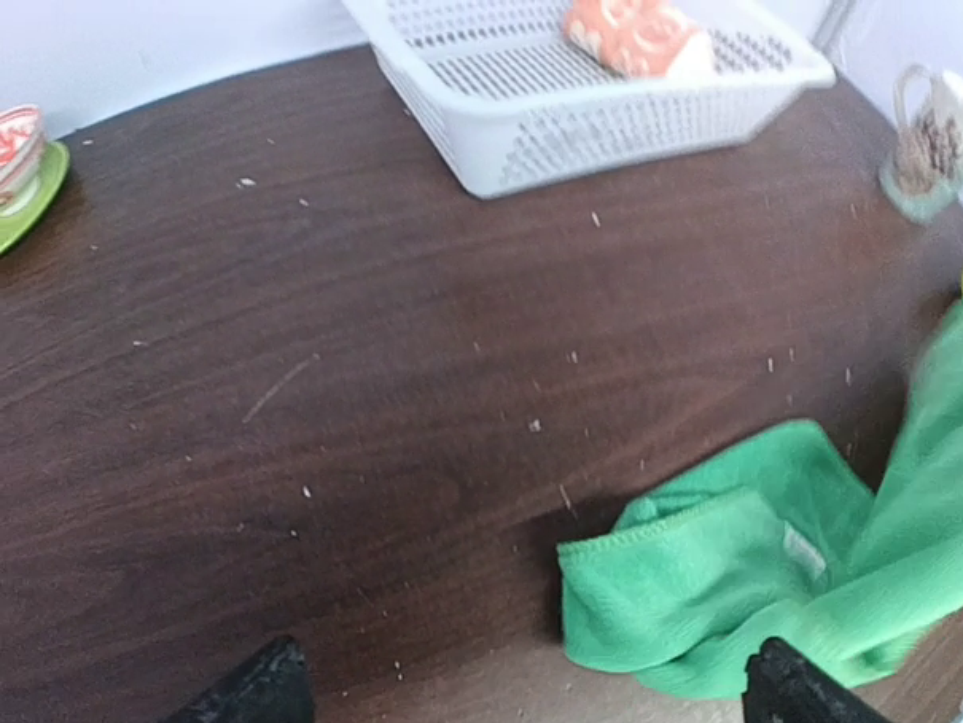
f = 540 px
- If you counted objects on each side of the photo's vertical midline, which side's count, left or right, would include the narrow green towel strip at <766, 542>?
1. right
2. left
- 1. right
- Panning which way, left or right, would carry the narrow green towel strip at <766, 542> out of view before it ever reaches the centre?
1. left
2. right
- 1. left
